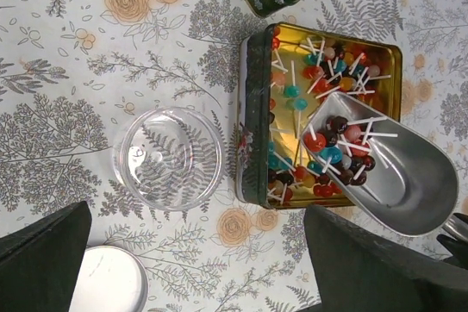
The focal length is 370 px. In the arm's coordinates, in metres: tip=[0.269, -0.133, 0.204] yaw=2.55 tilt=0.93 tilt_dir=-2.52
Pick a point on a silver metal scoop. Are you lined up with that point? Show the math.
Silver metal scoop: at (406, 196)
Going straight down, the gripper lands at: (102, 181)
Offset right in the picture ≈ 0.241 m
Offset up in the picture ≈ -0.012 m
Picture right, in the arm's axes = (cos(yaw), sin(yaw)) = (cos(2.55), sin(2.55)) = (-0.830, 0.558)
Picture up, in the arm's axes = (-sin(yaw), cos(yaw)) = (-0.558, -0.830)
Move = offset right × picture right + offset up × picture up = 0.241 × (-0.830, 0.558) + (-0.012) × (-0.558, -0.830) = (-0.193, 0.144) m
Goal = tip + move = (0.269, -0.133) + (-0.193, 0.144) = (0.076, 0.011) m
Distance to move = √((-0.193)² + 0.144²) = 0.241 m
Lined up (within 0.02 m)? 0.241 ≥ 0.02, so no
